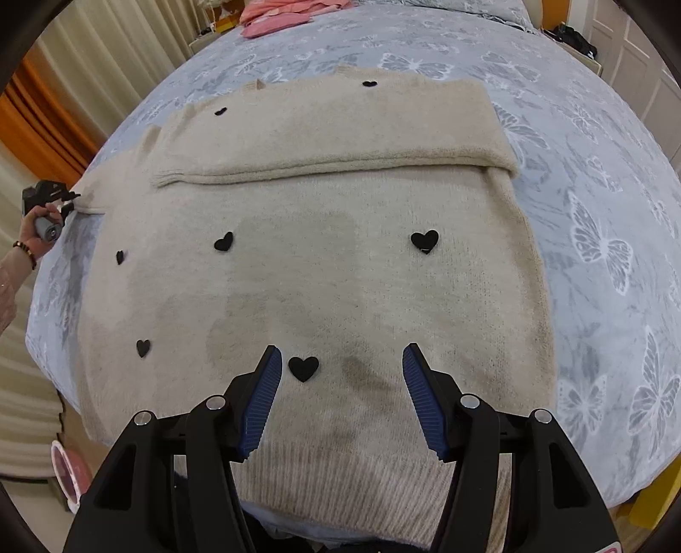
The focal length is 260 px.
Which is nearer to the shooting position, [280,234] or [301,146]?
[280,234]

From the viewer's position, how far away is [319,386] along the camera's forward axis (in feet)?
0.525

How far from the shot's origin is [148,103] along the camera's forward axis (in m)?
0.474

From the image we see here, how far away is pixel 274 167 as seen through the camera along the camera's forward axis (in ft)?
0.766

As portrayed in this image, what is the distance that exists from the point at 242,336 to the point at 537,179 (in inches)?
12.02

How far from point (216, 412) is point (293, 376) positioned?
9.6 centimetres

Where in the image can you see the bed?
(596,221)

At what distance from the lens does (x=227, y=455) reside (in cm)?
6.2

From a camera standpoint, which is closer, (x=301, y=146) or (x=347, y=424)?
(x=347, y=424)

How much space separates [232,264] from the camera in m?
0.199

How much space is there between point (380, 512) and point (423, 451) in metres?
0.052

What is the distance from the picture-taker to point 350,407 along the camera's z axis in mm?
153

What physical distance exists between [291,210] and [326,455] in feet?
0.603

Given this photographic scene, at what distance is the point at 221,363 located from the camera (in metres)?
0.174

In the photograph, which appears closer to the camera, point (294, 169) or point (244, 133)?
point (294, 169)

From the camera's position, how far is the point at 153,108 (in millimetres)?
431

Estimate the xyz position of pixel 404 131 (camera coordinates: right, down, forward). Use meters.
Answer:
(0.066, -0.158, 0.233)

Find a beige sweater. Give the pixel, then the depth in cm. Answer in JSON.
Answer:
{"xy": [323, 264], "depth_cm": 18.7}

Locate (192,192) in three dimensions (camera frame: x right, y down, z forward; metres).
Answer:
(-0.164, -0.104, 0.249)
